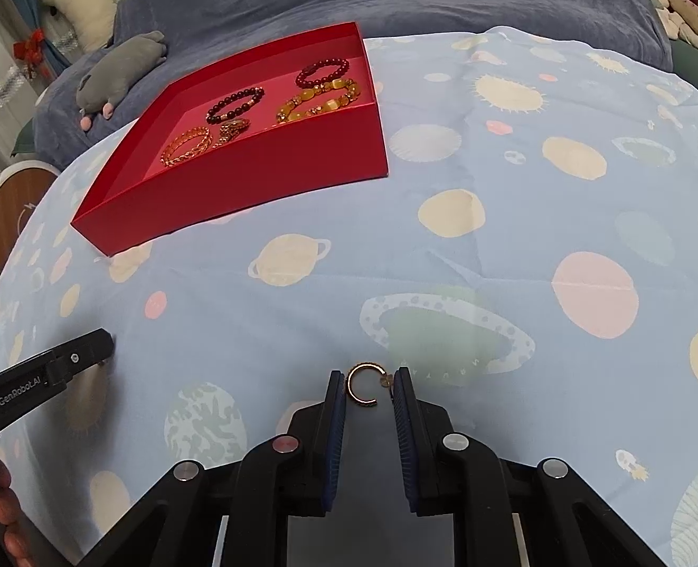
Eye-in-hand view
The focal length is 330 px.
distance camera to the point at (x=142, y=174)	27.3 centimeters
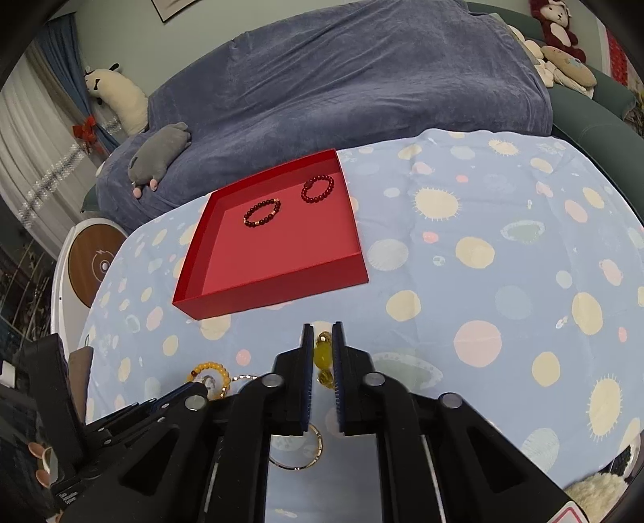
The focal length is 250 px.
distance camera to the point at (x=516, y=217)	24.6 centimeters
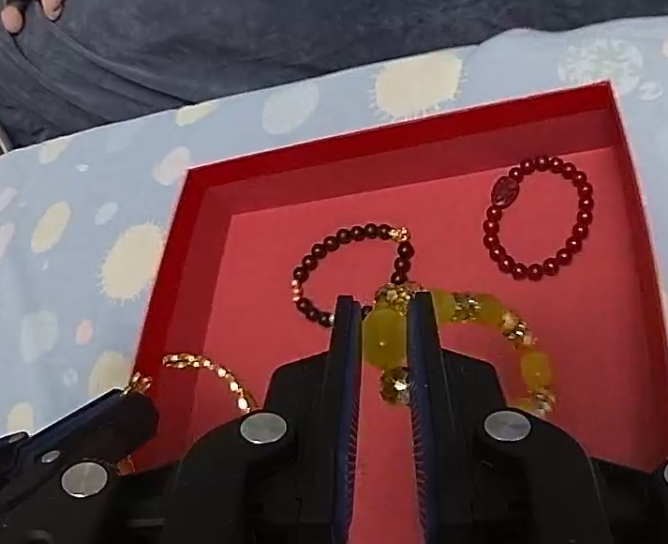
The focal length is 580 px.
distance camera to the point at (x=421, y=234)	29.9 centimeters
